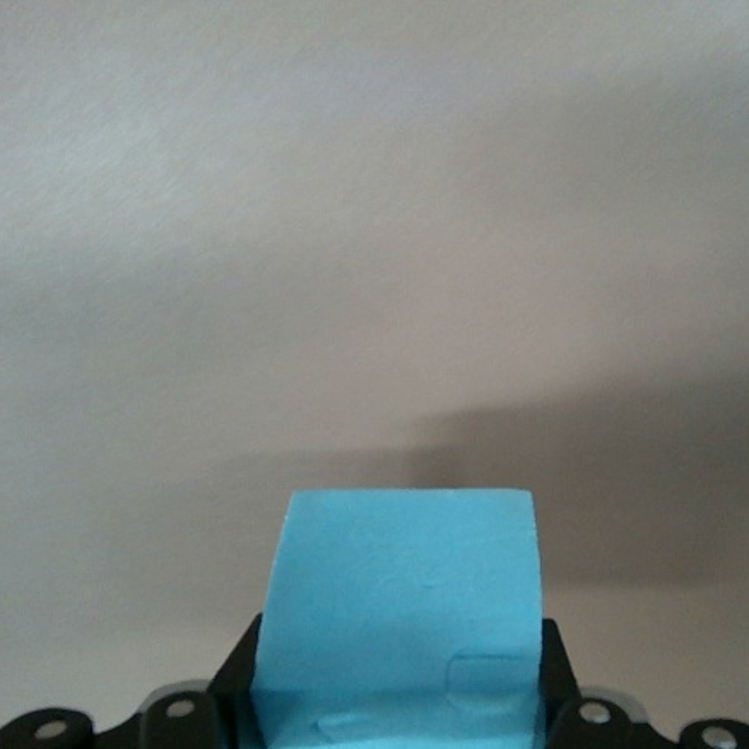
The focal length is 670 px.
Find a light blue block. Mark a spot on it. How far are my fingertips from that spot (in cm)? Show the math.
Where the fingertips would meet: at (404, 668), depth ≈ 16.4 cm
Light blue block: at (397, 666), depth ≈ 12.4 cm
Ahead = object depth - fingertip depth = 12.4 - 16.4 = -4.0 cm
Right of the fingertips ≈ 0.1 cm
Down from the fingertips ≈ -1.6 cm
Distance = sqrt(ahead^2 + right^2 + down^2) = sqrt((-4.0)^2 + 0.1^2 + (-1.6)^2) = 4.3 cm
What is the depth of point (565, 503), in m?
0.231
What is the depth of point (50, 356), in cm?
22.0
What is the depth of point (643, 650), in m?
0.254
